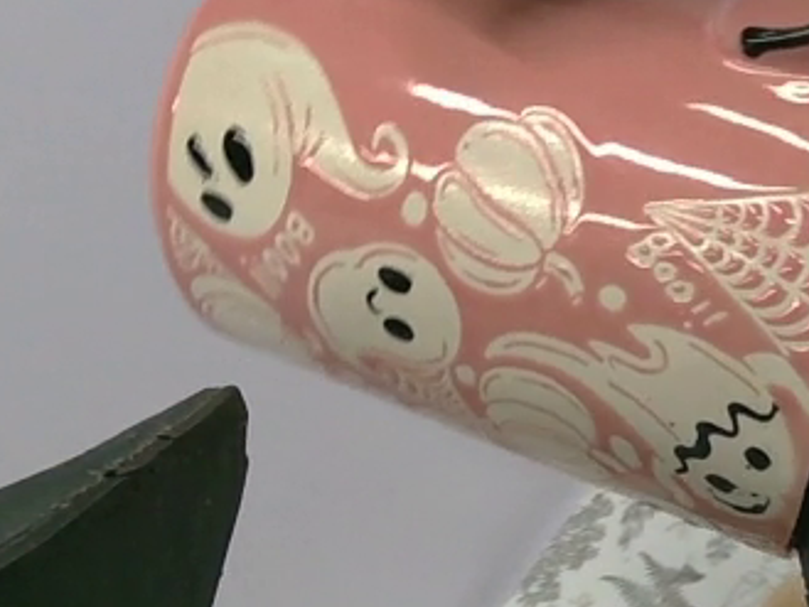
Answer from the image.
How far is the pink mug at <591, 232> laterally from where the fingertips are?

Just about 1.1 centimetres to the right.

